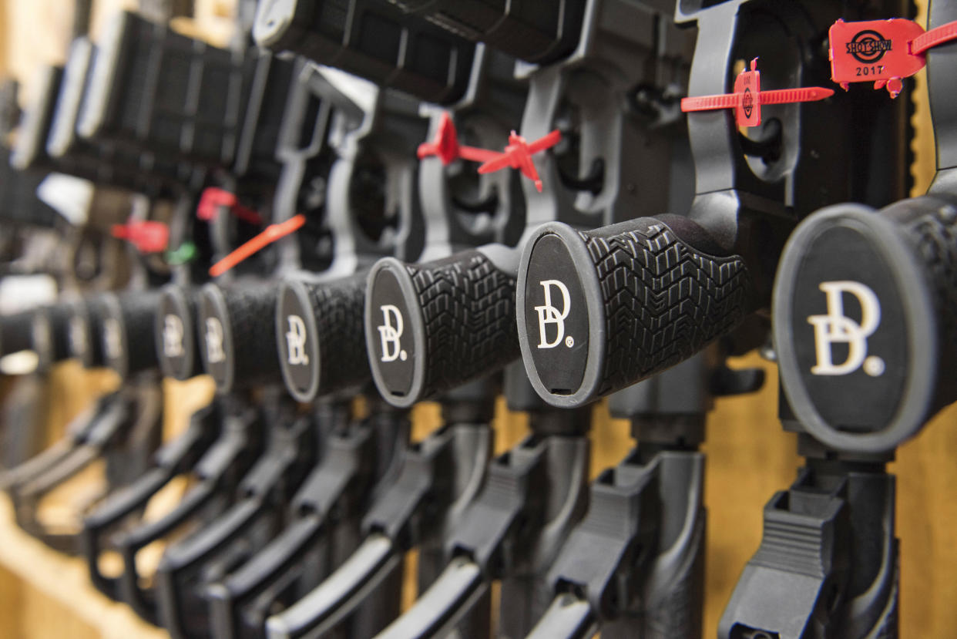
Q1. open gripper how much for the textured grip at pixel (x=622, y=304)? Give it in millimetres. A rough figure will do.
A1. approximately 46 mm

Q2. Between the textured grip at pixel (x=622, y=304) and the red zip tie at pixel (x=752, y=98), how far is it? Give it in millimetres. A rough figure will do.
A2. approximately 94 mm

